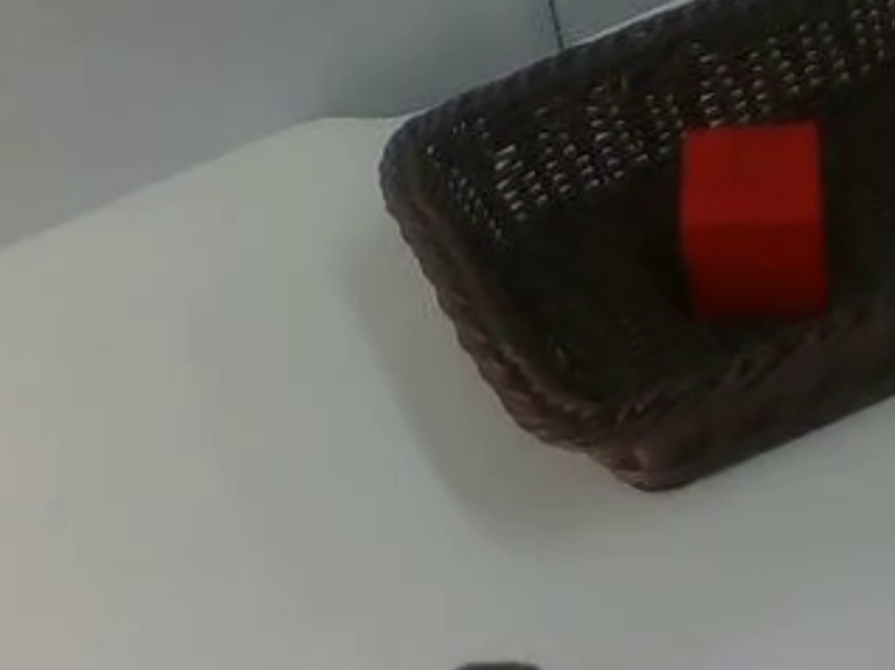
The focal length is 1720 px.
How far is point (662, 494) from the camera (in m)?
0.605
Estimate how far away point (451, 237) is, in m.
0.614
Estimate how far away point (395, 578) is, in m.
0.598
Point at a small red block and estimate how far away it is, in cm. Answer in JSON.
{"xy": [752, 181], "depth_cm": 60.9}
